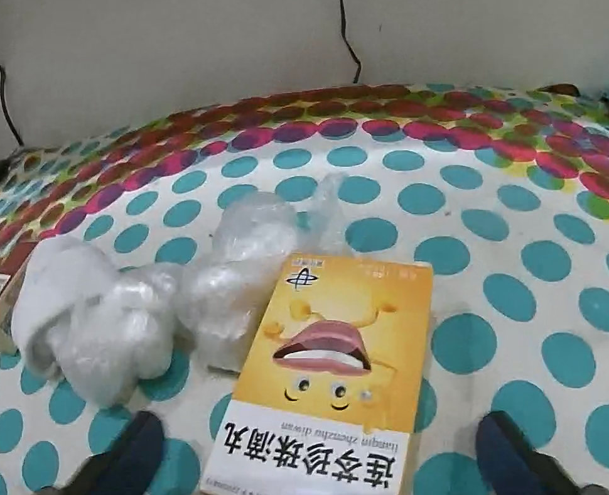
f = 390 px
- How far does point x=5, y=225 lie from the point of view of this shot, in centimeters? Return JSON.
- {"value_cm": 28.3}
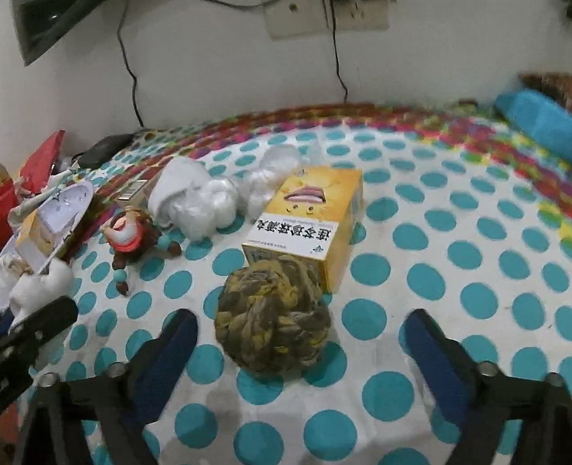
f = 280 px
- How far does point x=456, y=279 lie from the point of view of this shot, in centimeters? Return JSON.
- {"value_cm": 13.8}
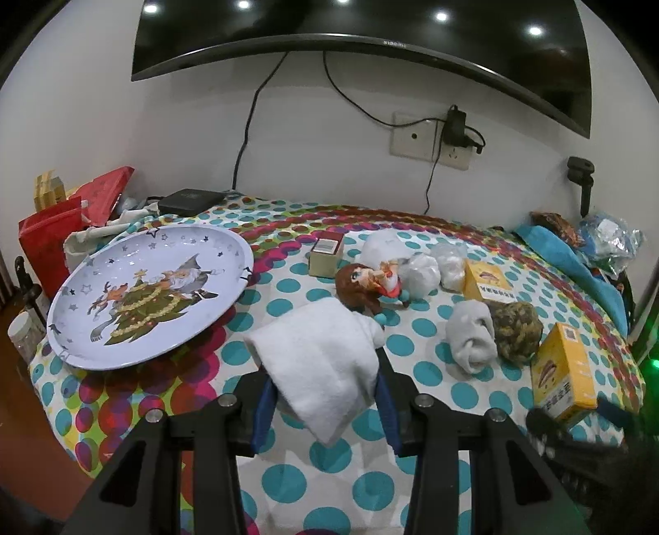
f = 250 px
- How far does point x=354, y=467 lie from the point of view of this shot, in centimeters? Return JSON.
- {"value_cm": 11.8}
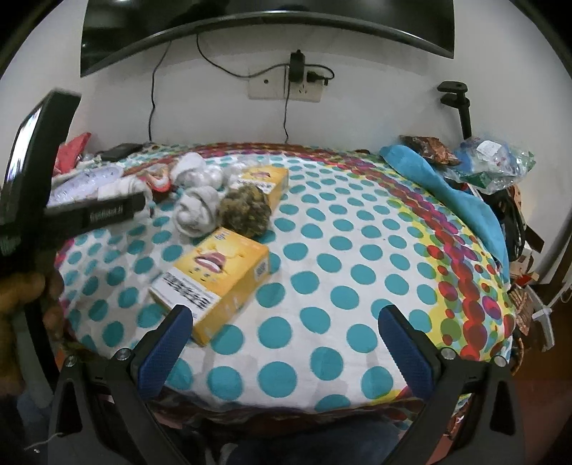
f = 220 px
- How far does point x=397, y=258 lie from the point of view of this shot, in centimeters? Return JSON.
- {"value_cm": 21.1}
